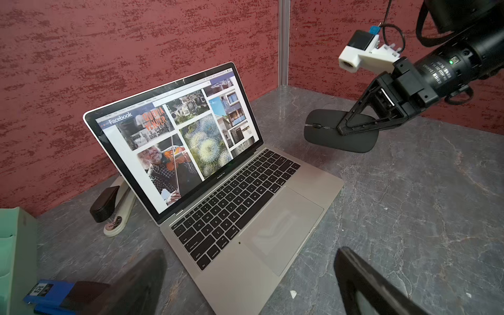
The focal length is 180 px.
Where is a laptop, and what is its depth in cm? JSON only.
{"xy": [237, 202], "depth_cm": 34.8}
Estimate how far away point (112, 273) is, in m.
0.281
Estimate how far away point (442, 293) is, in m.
0.224
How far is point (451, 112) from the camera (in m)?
0.504
